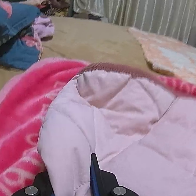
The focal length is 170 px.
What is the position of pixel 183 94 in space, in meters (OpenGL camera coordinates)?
(0.247, 0.016, -0.434)

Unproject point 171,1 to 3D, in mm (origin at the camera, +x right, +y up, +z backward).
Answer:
(1152, 1482, -2024)

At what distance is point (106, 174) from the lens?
0.313 feet

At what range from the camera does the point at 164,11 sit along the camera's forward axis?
2131 mm

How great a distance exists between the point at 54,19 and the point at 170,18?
6.133ft

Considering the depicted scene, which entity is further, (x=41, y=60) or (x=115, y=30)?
(x=115, y=30)

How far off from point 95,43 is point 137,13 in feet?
5.999

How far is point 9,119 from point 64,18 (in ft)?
4.123

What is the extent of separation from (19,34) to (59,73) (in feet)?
0.896

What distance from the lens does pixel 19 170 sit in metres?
0.184

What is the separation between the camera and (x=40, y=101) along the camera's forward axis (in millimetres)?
316

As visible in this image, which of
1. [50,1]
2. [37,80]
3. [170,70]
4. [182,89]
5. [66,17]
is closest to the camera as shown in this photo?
[37,80]

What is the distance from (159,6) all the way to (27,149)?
8.526 feet

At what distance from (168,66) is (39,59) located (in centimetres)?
51.3

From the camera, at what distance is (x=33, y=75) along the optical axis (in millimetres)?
357

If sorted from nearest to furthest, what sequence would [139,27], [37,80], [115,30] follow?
[37,80] < [115,30] < [139,27]

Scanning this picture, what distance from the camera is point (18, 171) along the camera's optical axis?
18.1cm

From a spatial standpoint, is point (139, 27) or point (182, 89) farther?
point (139, 27)

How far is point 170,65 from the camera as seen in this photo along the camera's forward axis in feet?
2.207

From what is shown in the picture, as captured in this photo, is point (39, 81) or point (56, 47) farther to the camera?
point (56, 47)

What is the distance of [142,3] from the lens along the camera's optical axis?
2.085 metres

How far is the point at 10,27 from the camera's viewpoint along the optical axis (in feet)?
1.450

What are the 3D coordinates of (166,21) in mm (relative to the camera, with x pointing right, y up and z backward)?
(1085, 1197, -2230)
